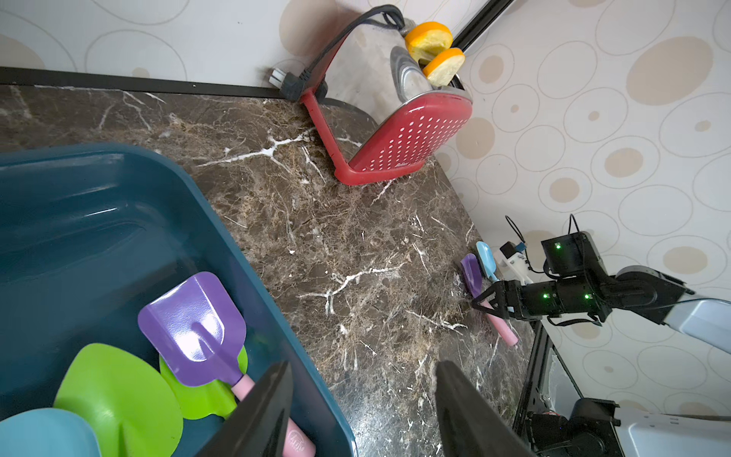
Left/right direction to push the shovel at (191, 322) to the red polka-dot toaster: right.
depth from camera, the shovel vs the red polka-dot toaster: closer
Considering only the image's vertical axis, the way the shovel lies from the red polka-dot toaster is down.
